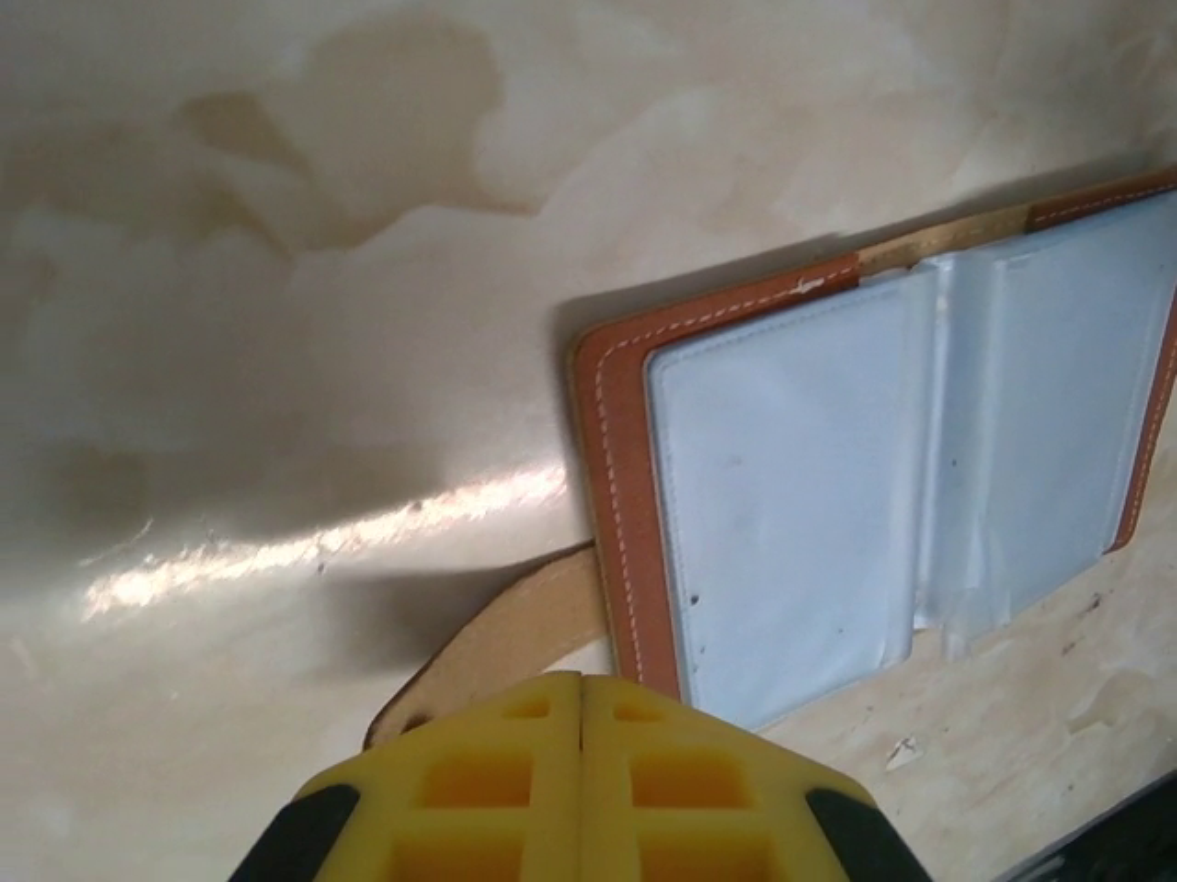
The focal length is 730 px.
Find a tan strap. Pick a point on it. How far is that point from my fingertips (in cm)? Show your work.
Where the fingertips would meet: pixel (582, 711), depth ≈ 9.4 cm
Tan strap: pixel (548, 614), depth ≈ 13.3 cm
Forward = object depth - fingertip depth = 13.3 - 9.4 = 3.9 cm
Right of the fingertips ≈ -0.6 cm
Down from the fingertips ≈ -0.4 cm
Straight-line distance = √(forward² + right² + down²) = √(3.9² + (-0.6)² + (-0.4)²) = 4.0 cm
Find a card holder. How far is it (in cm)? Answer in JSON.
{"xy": [896, 454], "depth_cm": 14.3}
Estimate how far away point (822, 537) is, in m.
0.144
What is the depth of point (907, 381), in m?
0.137
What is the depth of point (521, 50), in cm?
9.7
